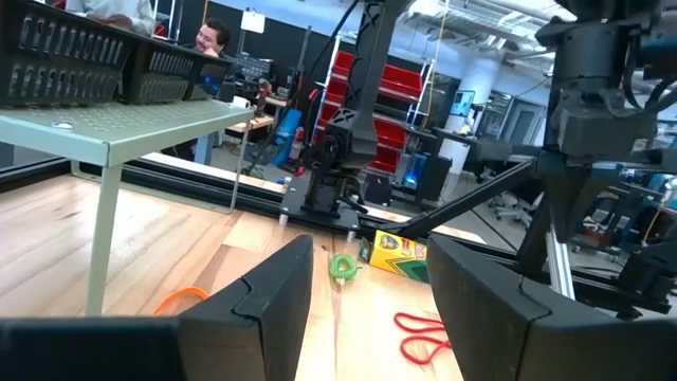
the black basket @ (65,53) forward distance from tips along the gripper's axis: 105 mm
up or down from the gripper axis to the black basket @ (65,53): up
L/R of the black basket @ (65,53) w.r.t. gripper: left
